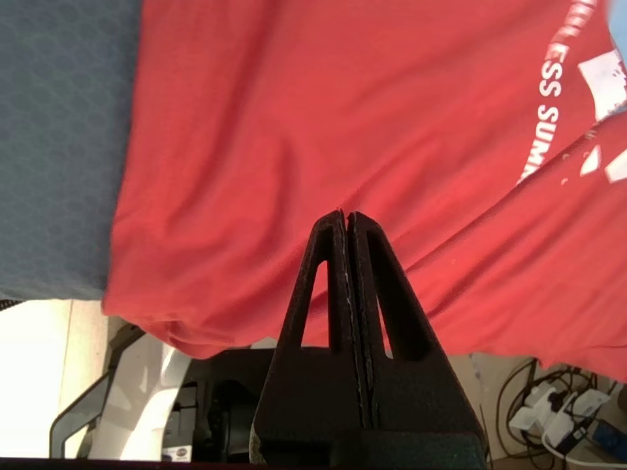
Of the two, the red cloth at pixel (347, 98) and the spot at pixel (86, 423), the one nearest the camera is the red cloth at pixel (347, 98).
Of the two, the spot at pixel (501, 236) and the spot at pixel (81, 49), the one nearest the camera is the spot at pixel (81, 49).
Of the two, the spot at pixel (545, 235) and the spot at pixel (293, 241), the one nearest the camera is the spot at pixel (293, 241).
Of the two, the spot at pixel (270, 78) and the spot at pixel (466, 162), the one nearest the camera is the spot at pixel (270, 78).
